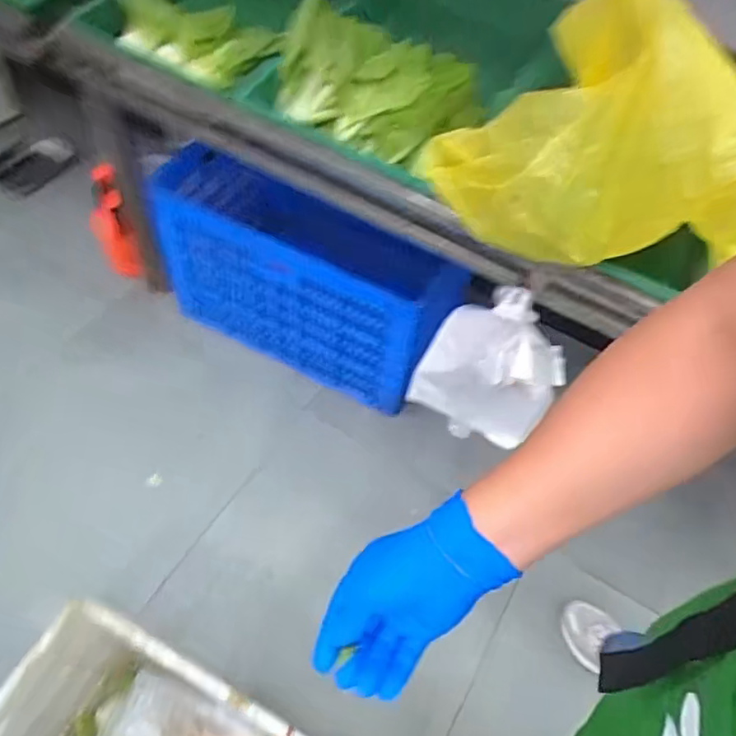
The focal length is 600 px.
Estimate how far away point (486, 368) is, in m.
0.868
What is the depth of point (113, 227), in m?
1.442
